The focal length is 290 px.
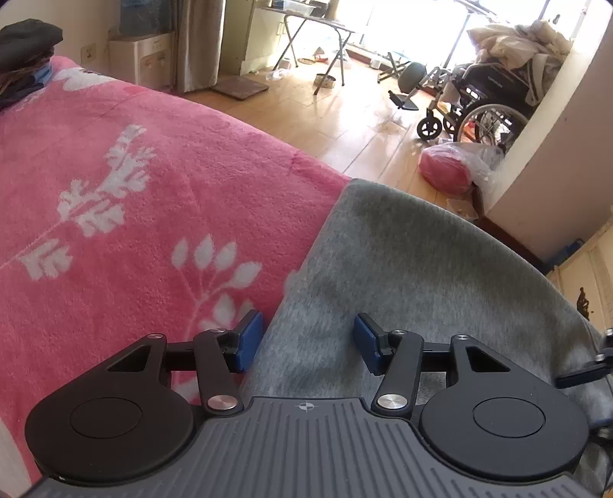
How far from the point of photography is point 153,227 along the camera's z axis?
177mm

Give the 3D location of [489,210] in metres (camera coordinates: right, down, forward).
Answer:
(0.786, -0.172, 1.055)

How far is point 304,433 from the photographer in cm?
5.2

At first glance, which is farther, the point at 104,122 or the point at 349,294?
the point at 104,122

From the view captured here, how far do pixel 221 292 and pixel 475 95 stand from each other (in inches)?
61.40

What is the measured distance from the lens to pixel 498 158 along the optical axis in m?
1.088

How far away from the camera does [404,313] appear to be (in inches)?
7.05

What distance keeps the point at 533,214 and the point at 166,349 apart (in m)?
1.338

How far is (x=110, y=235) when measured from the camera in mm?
164

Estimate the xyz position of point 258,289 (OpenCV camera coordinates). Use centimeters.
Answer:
(-2.9, 2.4, 17.0)

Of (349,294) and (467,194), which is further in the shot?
(467,194)

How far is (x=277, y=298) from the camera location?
0.169 m

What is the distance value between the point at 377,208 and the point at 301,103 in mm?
1360

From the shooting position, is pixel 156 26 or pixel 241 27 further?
pixel 241 27

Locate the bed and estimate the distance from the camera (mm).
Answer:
(115, 199), 181 mm

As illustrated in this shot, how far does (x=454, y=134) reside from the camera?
1.248m

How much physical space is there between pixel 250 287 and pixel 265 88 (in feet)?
4.837

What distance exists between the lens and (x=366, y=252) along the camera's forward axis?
19.6cm
